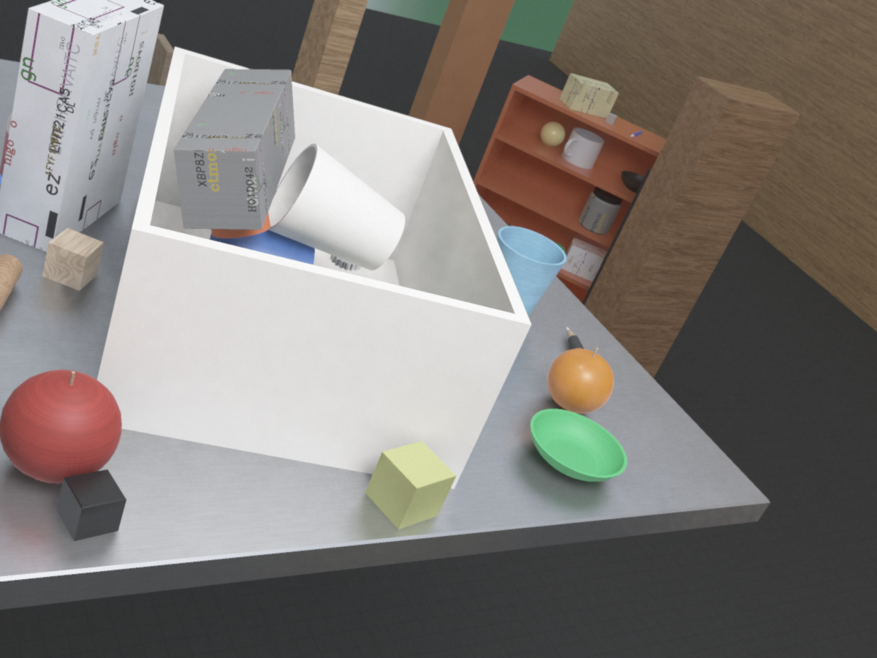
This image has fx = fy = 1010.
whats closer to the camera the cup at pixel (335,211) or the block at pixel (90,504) block
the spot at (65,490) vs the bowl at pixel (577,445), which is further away bowl at pixel (577,445)
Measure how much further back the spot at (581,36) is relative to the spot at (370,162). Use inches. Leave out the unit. 194.5
